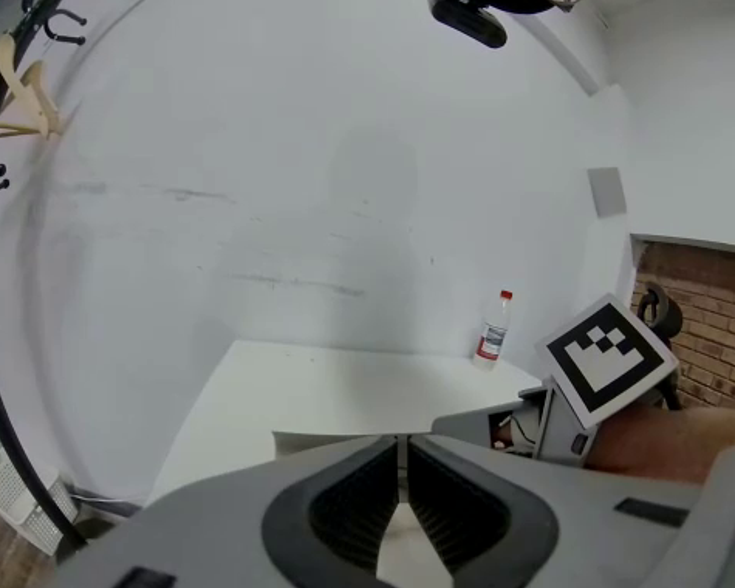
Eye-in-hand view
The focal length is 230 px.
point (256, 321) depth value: 0.496 m
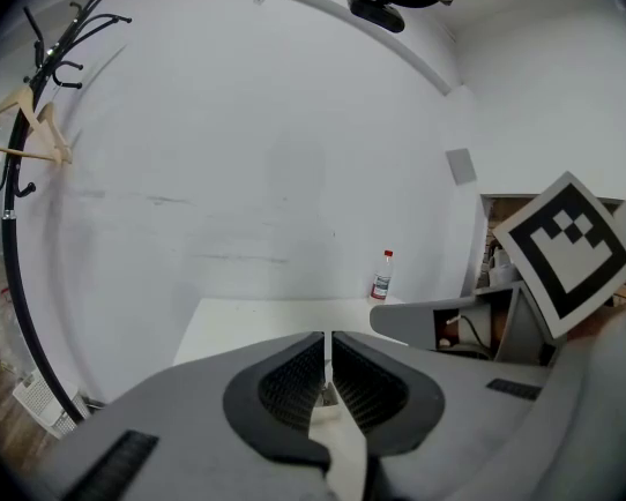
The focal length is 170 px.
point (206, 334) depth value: 0.361 m
